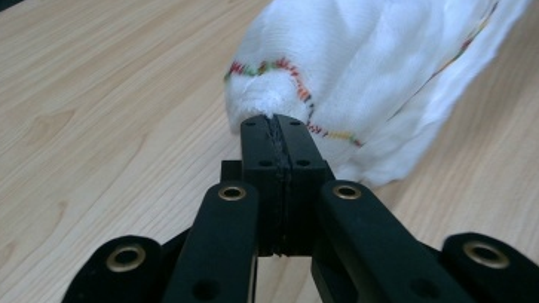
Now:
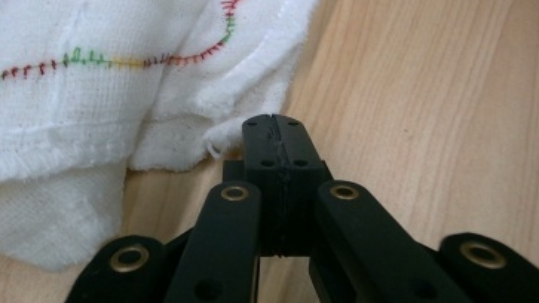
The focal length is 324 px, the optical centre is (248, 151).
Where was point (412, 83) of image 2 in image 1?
[521, 167]
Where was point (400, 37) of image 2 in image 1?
[515, 139]
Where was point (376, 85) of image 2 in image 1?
[496, 163]
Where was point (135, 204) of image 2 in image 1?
hidden
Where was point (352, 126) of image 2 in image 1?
[478, 183]
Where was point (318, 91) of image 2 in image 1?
[456, 158]
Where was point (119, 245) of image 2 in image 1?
on the gripper
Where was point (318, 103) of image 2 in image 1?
[456, 164]
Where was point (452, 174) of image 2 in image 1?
out of view
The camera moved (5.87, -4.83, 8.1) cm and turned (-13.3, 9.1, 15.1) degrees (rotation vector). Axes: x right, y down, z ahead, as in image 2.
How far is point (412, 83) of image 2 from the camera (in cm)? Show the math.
In image 1: (521, 167)
Lens distortion: small
With the camera's turn undone = (521, 167) rotated by (13.3, -9.1, -15.1) degrees = (437, 33)
Shift in y = 33 - 83 = -50 px
Pixels from centre = 33 - 151 = -118 px
Depth = (focal length * move down - pixels from centre * move ahead) / shift = (324 * (-4.83) - (-118) * 8.1) / (-50) = (-1564.92 - (-955.8)) / (-50) = -609.12 / (-50) = 12.2 cm
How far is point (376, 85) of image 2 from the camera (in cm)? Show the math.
In image 1: (496, 163)
Lens distortion: small
With the camera's turn undone = (496, 163) rotated by (13.3, -9.1, -15.1) degrees = (416, 35)
Shift in y = 35 - 85 = -50 px
Pixels from centre = 35 - 151 = -116 px
Depth = (focal length * move down - pixels from centre * move ahead) / shift = (324 * (-4.83) - (-116) * 8.1) / (-50) = (-1564.92 - (-939.6)) / (-50) = -625.32 / (-50) = 12.5 cm
